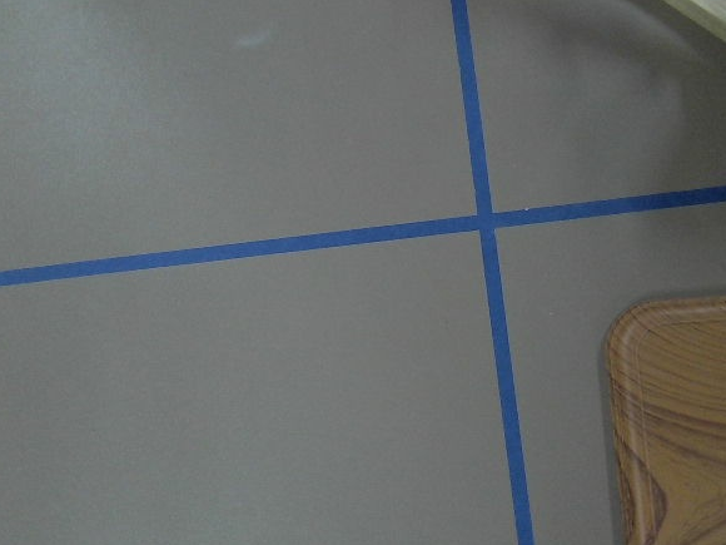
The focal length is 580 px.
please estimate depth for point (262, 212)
Around 0.391 metres.
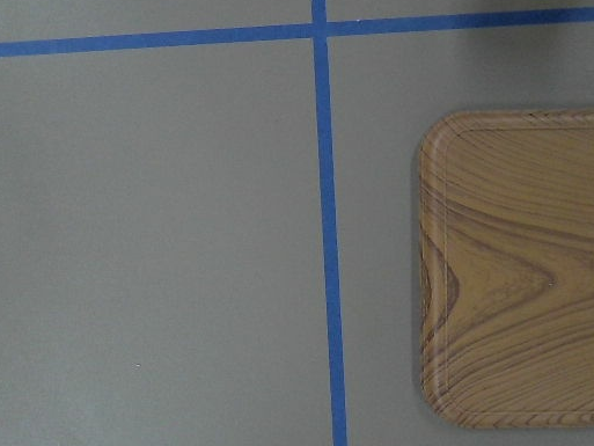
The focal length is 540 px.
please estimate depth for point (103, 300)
Around 0.383 metres.
